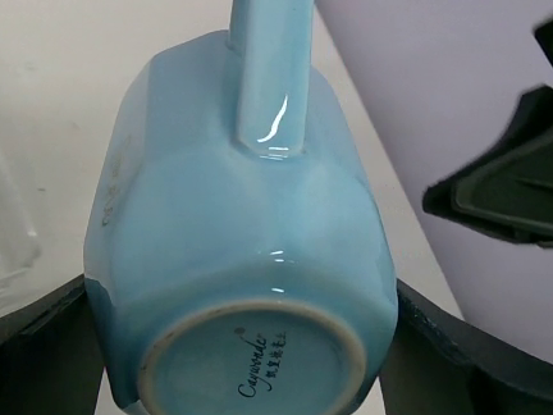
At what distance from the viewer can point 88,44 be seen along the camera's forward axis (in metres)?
0.518

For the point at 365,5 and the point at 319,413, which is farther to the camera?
the point at 365,5

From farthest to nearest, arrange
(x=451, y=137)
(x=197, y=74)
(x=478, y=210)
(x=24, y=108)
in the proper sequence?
1. (x=451, y=137)
2. (x=24, y=108)
3. (x=478, y=210)
4. (x=197, y=74)

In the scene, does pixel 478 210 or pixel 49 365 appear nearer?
pixel 49 365

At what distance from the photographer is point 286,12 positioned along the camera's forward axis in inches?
4.27

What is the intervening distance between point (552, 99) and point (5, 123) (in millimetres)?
423

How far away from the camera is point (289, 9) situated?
0.109 m

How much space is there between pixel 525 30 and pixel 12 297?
2.338 feet

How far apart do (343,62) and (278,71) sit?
83.0 cm

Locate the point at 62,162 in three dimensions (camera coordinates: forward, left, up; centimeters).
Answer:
(45.0, 19.5, 4.1)

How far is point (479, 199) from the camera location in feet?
0.848

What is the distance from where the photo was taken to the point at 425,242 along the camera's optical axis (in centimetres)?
81.3

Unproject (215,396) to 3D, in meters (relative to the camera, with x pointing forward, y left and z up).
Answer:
(0.109, 0.013, -0.042)

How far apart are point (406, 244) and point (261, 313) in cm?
71.0

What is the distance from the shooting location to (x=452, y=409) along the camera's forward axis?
0.277ft

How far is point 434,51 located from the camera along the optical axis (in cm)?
78.9

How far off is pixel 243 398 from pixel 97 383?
0.043 m

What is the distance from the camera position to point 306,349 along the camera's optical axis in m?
0.103

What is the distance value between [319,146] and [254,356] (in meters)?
0.047

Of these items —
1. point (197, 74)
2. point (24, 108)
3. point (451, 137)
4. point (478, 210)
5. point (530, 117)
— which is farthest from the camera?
point (451, 137)

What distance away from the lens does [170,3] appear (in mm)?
621

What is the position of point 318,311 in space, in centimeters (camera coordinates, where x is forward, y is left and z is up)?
(9.5, -0.8, -2.0)

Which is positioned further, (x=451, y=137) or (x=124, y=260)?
(x=451, y=137)
